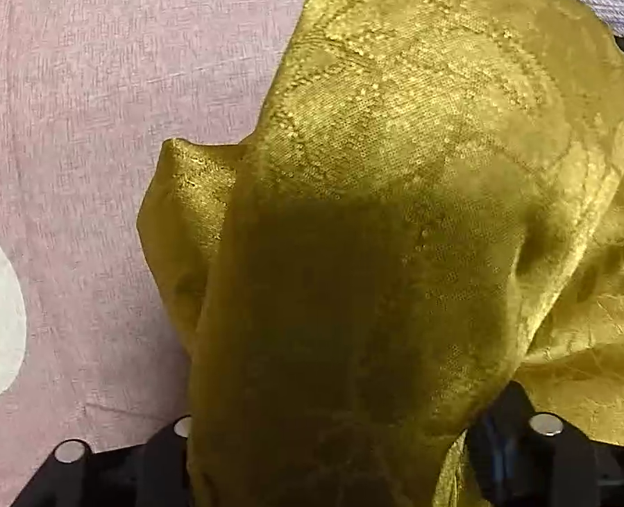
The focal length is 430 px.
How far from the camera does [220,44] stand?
0.15 m

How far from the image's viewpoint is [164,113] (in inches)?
5.87

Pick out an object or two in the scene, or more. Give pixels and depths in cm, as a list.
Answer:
- shiny gold patterned garment (439, 184): 5.6 cm

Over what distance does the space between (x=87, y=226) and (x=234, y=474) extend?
11.6 centimetres

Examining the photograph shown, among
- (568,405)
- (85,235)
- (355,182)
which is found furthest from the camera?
(85,235)

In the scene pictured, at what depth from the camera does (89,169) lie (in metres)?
0.14

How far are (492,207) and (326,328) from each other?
3.0cm

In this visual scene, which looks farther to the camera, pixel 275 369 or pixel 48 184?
pixel 48 184

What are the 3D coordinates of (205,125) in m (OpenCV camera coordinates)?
(-0.041, -0.047, 0.152)

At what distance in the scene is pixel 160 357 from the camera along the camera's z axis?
150mm

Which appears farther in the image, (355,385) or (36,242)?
(36,242)

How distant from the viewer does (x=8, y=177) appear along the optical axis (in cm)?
13.5

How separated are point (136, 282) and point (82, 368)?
0.137 feet

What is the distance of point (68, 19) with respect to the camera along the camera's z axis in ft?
0.45

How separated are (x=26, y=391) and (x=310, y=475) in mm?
140

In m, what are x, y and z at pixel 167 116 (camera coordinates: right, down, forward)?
(-0.056, -0.051, 0.149)

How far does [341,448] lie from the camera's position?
6.3 centimetres

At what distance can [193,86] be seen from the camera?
0.492ft
